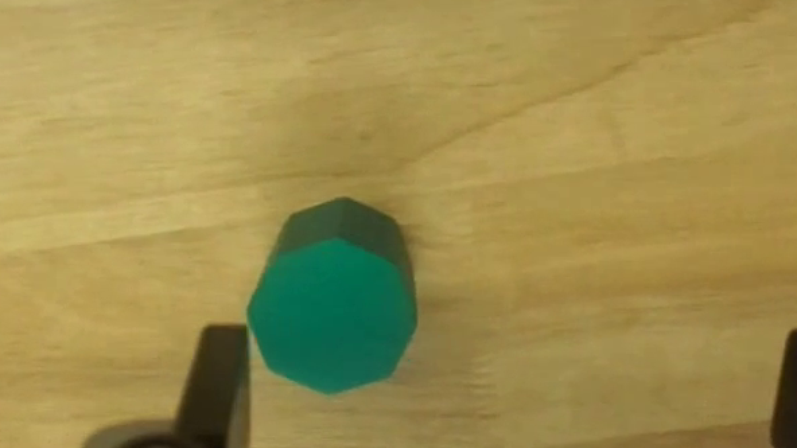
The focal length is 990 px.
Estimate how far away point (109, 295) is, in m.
0.270
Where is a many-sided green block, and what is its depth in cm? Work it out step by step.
Pixel: (333, 314)
Opposite edges: (266, 265), (415, 330)
Span in the image = √((415 − 266)² + (330 − 265)²) = 163 px
Physical span ≈ 3.7 cm
Distance from the camera = focal length × physical span / span in the image = 990 × 3.7 / 163 = 22.5 cm
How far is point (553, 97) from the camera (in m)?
0.249
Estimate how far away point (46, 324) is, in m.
0.274
